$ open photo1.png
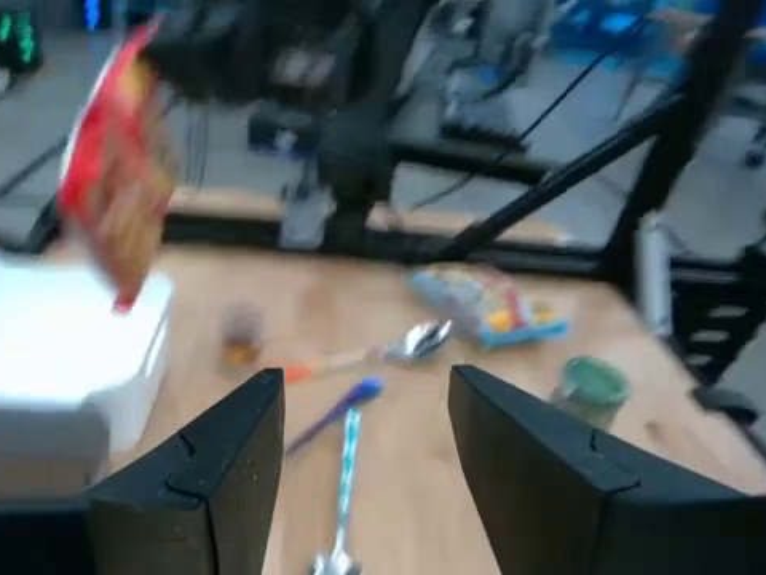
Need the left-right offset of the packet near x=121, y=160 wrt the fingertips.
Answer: Left 11.2 centimetres.
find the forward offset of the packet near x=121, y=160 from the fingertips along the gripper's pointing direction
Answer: Around 18.0 centimetres.
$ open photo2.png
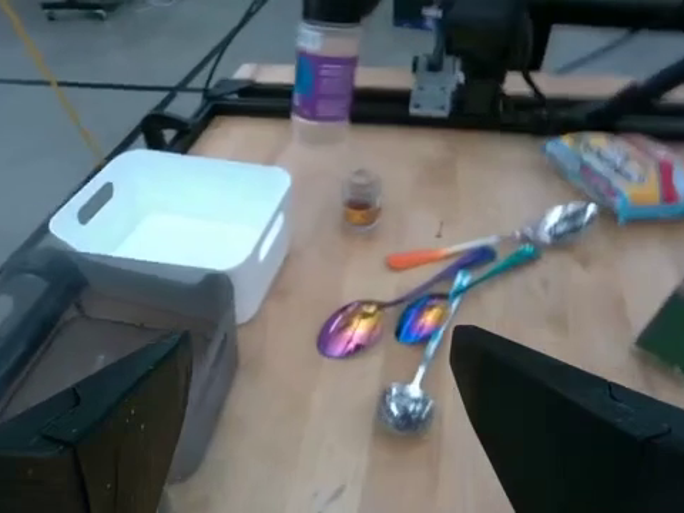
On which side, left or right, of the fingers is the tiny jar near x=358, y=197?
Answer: Right.
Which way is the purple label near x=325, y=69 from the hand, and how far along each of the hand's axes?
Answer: Right 2.4 centimetres, up 7.2 centimetres, forward 25.0 centimetres.
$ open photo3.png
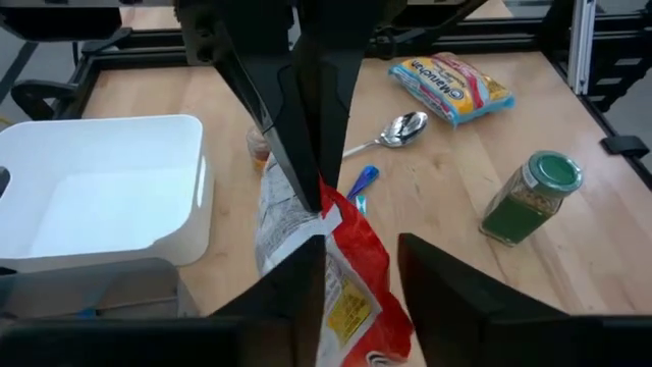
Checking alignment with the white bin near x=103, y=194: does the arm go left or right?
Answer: Left.
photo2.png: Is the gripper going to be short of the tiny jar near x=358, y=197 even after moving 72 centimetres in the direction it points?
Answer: No.
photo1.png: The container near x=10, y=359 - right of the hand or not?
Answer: No.
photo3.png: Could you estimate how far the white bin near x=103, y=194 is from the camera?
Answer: Around 37.1 centimetres.
